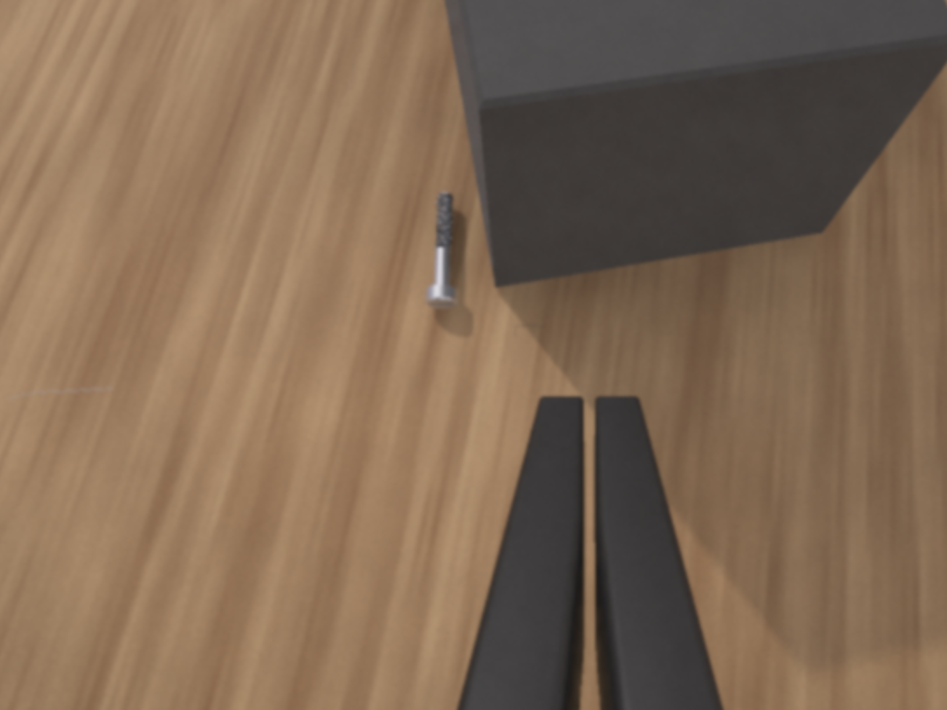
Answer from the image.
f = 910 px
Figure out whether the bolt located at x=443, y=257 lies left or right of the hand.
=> left
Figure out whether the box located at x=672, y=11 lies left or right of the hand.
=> right
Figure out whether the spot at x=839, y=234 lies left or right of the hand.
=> right
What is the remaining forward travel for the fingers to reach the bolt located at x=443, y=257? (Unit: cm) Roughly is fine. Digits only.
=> 7
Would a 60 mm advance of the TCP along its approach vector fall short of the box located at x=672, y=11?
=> No
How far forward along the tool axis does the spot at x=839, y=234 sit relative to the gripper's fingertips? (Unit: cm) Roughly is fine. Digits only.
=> 8
